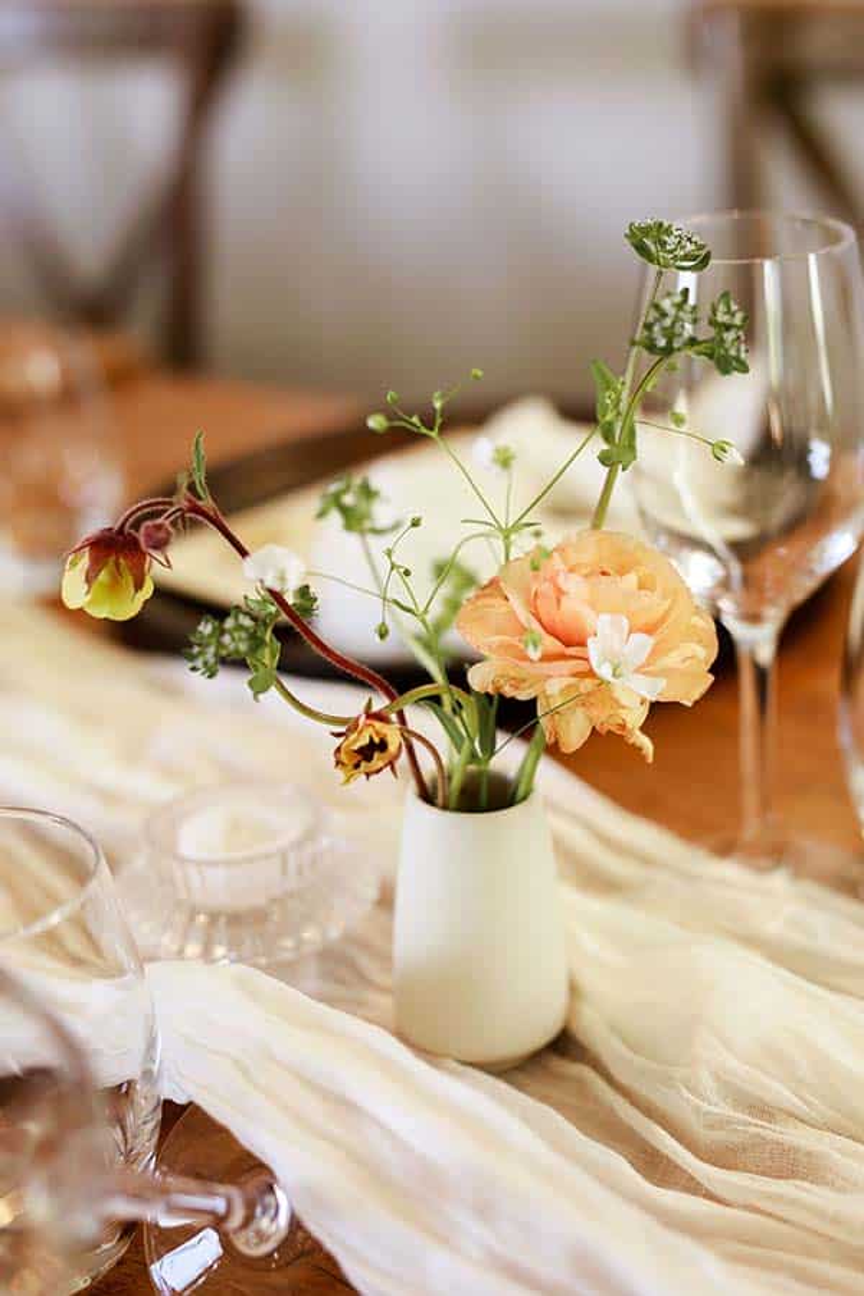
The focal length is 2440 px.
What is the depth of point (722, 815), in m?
0.957
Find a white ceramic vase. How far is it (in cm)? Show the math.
Position in the image: (480, 933)
Opposite edges: (474, 815), (486, 1066)
Size in pixels = sqrt((486 - 474)^2 + (1066 - 815)^2) = 251 px
Real size ≈ 7.9 cm
Depth = focal length * real size / size in pixels = 2440 * 7.9 / 251 = 76.8 cm
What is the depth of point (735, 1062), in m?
0.769
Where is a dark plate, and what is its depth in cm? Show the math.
Position in the image: (264, 484)
Opposite edges: (126, 622), (581, 415)
Size in pixels = sqrt((581 - 126)^2 + (622 - 415)^2) = 500 px
Real size ≈ 25.9 cm
Depth = focal length * real size / size in pixels = 2440 * 25.9 / 500 = 126.4 cm
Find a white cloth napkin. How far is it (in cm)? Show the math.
Position in the image: (403, 500)
Opposite edges: (166, 586), (594, 461)
Size in pixels = sqrt((594 - 166)^2 + (586 - 461)^2) = 446 px
Real size ≈ 20.8 cm
Depth = focal length * real size / size in pixels = 2440 * 20.8 / 446 = 113.8 cm
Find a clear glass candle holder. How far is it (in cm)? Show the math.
Position in the image: (246, 877)
Opposite edges: (120, 883), (376, 869)
Size in pixels = sqrt((376 - 120)^2 + (883 - 869)^2) = 256 px
Real size ≈ 9.1 cm
Depth = focal length * real size / size in pixels = 2440 * 9.1 / 256 = 86.7 cm
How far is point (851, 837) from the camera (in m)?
0.927
